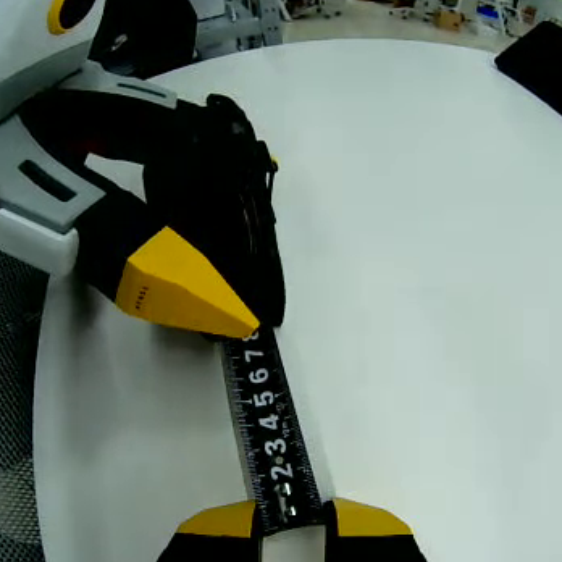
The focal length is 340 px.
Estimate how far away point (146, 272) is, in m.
0.10
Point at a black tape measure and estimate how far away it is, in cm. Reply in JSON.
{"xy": [267, 428], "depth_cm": 12.0}
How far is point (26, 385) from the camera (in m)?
0.17
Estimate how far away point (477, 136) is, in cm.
22.0
